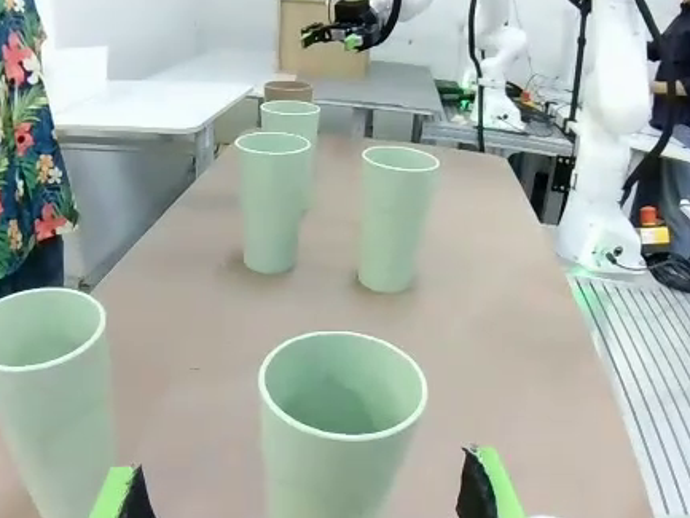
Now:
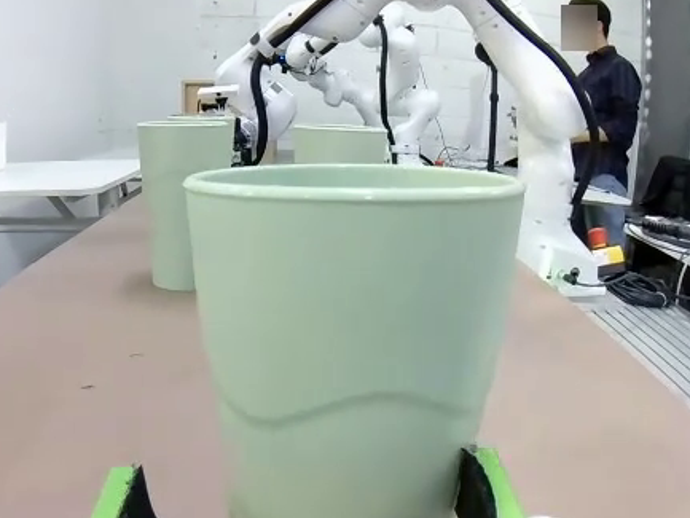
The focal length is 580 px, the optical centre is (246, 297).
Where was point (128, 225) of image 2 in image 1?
[225, 190]
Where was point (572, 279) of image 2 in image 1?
[614, 258]
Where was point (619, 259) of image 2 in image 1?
[664, 239]
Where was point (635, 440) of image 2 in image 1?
[561, 465]
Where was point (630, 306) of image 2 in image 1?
[665, 289]
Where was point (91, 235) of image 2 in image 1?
[185, 199]
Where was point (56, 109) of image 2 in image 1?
[152, 16]
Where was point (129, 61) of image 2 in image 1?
out of view
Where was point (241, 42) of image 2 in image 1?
out of view
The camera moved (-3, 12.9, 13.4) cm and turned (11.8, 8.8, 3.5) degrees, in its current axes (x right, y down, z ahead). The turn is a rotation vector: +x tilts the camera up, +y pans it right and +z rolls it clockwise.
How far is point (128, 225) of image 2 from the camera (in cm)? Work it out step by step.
Same point in image 1: (225, 190)
Lens distortion: small
Without the rotation = (225, 190) rotated by (-11.8, -8.8, -3.5) degrees = (133, 314)
Disparity in y = 314 - 225 = 89 px
Pixels from centre = 314 - 297 = 17 px
Depth = (focal length * move down - pixels from centre * move ahead) / disparity = (580 * 12.9 - 17 * 13.4) / 89 = (7482 - 227.8) / 89 = 7254.2 / 89 = 81.5 cm
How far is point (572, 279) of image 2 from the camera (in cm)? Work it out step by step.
Same point in image 1: (614, 258)
Lens distortion: too large to triangulate
Depth by eye: about 94.4 cm
